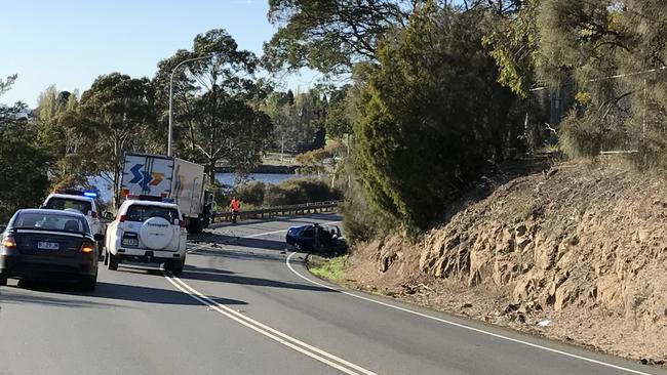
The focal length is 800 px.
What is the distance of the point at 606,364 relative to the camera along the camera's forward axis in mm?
11172

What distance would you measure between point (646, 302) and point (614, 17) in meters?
4.81

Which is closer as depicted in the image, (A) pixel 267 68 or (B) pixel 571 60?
(B) pixel 571 60

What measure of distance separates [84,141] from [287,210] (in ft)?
61.9

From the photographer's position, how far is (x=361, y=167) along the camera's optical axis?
26.1 metres

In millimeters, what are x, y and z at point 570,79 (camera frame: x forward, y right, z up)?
(15094, 4444, 2034)

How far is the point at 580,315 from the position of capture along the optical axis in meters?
15.2

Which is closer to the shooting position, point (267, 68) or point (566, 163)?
point (566, 163)

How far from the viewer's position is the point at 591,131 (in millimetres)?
13422

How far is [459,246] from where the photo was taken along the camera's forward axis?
21.7m

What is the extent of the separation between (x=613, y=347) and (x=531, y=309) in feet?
12.5

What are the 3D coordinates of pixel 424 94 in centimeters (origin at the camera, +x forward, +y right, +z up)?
(2411, 273, 279)

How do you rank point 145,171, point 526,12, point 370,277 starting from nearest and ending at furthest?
point 526,12, point 370,277, point 145,171

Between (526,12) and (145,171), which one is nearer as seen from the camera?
(526,12)

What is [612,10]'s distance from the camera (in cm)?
1263

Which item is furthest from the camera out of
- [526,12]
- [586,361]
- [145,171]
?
[145,171]

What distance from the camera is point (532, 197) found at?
20109mm

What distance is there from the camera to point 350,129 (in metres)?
34.9

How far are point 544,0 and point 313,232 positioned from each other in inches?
1146

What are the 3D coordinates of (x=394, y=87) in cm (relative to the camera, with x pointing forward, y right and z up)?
(2448, 186, 305)

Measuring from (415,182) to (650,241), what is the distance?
978cm

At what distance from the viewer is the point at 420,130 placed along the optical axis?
78.8 ft

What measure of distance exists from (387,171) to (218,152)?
4666 centimetres
